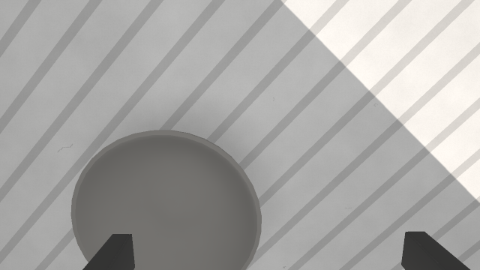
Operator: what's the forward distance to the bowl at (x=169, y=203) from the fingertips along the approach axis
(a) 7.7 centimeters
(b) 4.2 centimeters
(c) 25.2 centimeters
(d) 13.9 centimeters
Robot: d
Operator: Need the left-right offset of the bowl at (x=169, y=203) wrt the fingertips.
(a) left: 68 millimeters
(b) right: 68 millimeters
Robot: a
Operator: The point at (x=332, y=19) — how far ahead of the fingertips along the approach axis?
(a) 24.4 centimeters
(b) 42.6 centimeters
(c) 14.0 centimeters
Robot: c
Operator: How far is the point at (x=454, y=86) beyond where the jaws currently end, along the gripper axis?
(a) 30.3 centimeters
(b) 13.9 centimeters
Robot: b
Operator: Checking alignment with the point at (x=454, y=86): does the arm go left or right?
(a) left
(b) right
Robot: b
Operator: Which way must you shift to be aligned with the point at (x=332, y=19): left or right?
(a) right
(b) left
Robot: a
